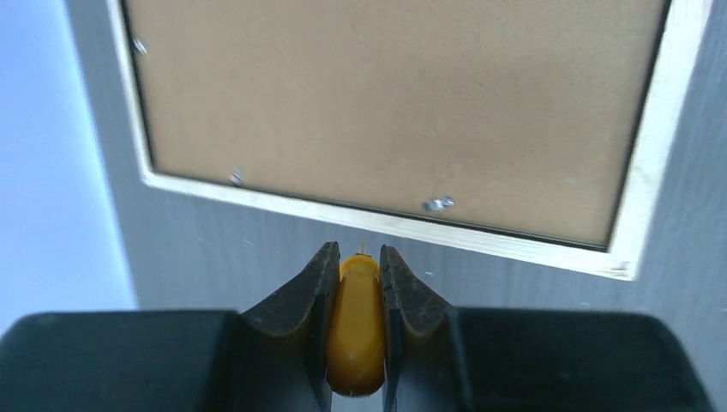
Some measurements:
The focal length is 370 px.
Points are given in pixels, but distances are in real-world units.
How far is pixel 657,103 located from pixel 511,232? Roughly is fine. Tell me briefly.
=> Around 107 mm, point to point.
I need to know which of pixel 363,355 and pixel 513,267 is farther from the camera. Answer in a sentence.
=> I think pixel 513,267.
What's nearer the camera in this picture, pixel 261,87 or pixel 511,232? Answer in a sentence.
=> Pixel 511,232 is closer.
